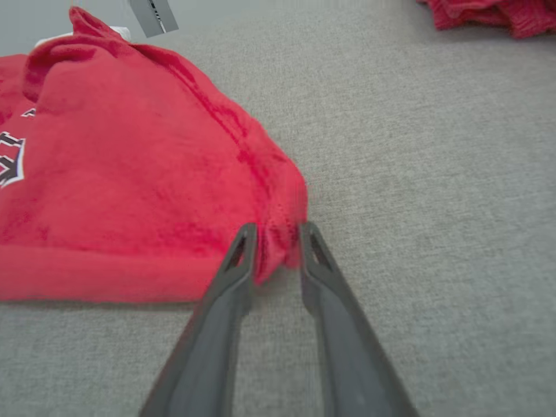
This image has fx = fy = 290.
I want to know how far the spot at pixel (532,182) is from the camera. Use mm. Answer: Estimated at 126 mm.
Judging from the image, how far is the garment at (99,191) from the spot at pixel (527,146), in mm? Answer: My estimate is 209 mm.
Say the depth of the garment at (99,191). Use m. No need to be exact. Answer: About 0.14 m from the camera.
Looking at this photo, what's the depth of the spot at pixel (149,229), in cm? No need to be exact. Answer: Looks like 13 cm.
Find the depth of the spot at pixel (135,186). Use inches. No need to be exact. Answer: 5 in.
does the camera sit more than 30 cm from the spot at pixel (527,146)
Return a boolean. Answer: False
